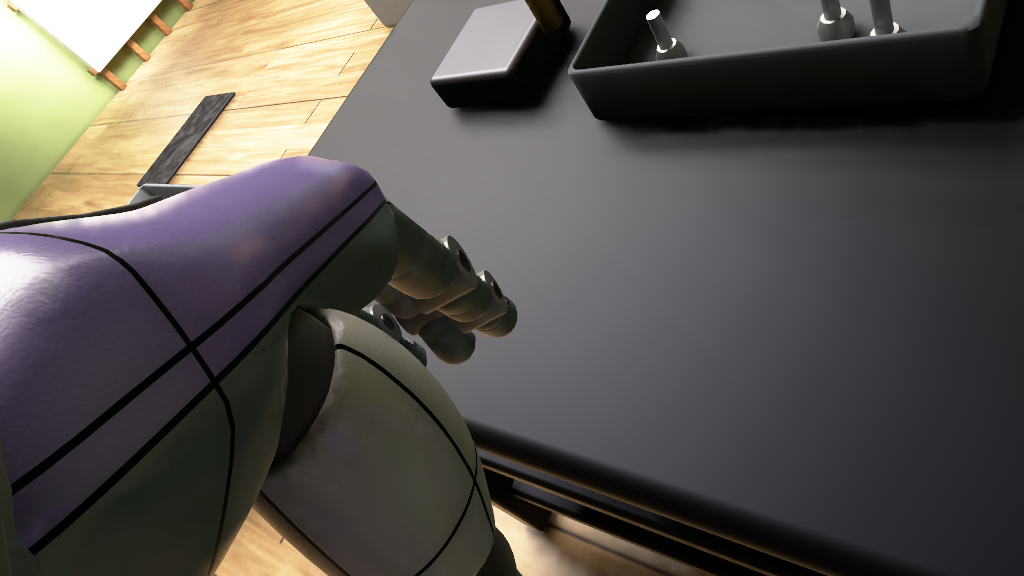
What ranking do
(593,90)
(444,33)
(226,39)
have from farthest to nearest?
(226,39)
(444,33)
(593,90)

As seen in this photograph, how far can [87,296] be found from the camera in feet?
0.21

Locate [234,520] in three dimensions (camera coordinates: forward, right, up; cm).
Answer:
(7.3, -3.0, -2.5)

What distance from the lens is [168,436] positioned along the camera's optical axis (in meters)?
0.06

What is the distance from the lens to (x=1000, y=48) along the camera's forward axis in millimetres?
454

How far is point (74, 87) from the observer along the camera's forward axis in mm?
4635

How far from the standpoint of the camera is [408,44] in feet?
3.05

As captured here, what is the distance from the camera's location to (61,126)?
460.3cm

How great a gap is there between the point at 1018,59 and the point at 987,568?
12.75 inches

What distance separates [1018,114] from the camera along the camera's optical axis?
42.2 cm

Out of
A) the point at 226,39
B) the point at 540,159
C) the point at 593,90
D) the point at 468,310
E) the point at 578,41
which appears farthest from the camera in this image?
the point at 226,39

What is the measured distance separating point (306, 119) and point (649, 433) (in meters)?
2.79

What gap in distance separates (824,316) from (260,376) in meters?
0.40

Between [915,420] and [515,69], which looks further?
[515,69]

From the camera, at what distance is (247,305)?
7.8cm

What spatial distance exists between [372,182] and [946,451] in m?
0.34

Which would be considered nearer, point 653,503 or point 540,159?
point 653,503

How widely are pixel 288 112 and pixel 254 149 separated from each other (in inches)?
8.78

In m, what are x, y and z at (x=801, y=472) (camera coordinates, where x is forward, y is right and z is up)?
(0.373, 0.157, -0.100)

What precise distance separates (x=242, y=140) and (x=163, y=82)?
1687mm

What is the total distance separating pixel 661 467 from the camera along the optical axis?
41.6 cm

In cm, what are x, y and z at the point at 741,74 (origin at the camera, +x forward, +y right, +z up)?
(50.5, 16.8, 15.7)

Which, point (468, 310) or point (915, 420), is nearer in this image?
point (468, 310)
